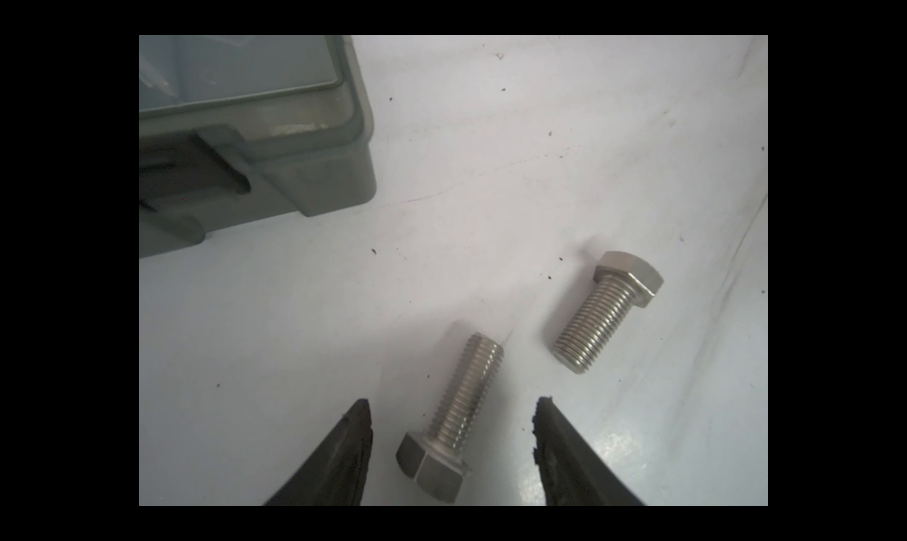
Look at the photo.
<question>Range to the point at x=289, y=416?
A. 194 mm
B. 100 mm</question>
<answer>B</answer>
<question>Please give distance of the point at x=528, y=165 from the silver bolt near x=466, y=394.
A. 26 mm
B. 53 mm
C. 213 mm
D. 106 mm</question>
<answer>D</answer>
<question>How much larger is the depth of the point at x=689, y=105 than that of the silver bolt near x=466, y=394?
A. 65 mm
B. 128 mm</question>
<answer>A</answer>
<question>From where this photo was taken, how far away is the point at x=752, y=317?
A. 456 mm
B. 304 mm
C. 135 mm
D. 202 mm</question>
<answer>C</answer>
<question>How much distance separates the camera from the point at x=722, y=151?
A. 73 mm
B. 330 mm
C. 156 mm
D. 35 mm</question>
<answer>C</answer>
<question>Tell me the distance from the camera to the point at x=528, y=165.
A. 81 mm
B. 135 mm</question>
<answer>B</answer>
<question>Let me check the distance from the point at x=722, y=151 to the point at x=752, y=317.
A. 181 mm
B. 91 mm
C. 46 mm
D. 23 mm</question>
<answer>B</answer>
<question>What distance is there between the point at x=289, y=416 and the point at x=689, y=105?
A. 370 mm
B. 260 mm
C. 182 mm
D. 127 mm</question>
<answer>B</answer>
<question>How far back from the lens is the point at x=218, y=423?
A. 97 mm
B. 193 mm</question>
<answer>A</answer>
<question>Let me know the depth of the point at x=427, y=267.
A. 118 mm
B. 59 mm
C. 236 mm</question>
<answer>A</answer>
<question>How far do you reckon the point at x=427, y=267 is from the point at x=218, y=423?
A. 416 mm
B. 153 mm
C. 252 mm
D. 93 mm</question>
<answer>D</answer>
